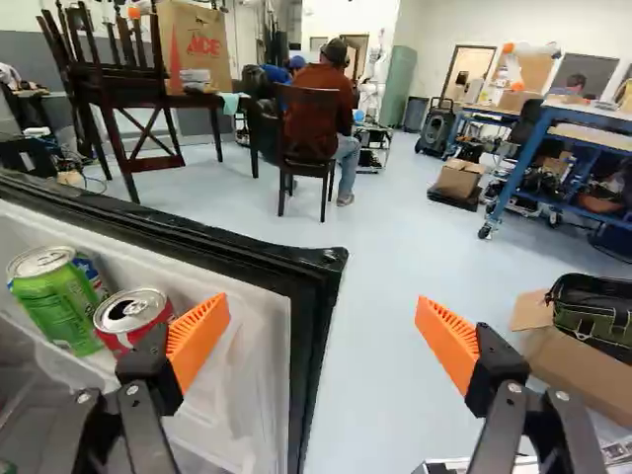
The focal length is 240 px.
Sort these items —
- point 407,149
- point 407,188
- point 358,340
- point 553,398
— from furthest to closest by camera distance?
1. point 407,149
2. point 407,188
3. point 358,340
4. point 553,398

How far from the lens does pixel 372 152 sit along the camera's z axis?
310.2 centimetres

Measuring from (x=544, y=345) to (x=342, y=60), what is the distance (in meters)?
2.126

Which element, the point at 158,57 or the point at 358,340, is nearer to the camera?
the point at 358,340

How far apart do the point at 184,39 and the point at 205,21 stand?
0.255 meters

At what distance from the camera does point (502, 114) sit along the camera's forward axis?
3473 mm

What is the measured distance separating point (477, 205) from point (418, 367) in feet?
7.288

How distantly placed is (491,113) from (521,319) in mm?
3905

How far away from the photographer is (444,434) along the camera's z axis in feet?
2.532

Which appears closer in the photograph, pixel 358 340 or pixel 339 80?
pixel 358 340

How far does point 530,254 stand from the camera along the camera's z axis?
181.4cm

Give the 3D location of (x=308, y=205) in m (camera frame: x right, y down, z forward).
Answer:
(-0.161, -0.380, 2.147)

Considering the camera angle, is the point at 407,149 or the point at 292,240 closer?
the point at 292,240

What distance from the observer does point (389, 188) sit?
2757mm

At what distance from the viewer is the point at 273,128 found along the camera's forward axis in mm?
2736

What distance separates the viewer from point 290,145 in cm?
166.8

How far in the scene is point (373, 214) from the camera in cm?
212.5

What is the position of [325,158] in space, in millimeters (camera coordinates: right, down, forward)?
(-7, -648, 1708)

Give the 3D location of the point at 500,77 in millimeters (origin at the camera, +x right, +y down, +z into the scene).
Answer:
(2934, -2878, 3884)

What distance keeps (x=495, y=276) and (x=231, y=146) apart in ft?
12.215

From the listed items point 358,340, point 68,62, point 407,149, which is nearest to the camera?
point 358,340

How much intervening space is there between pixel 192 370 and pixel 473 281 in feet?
5.475

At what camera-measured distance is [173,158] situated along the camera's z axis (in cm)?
180.0
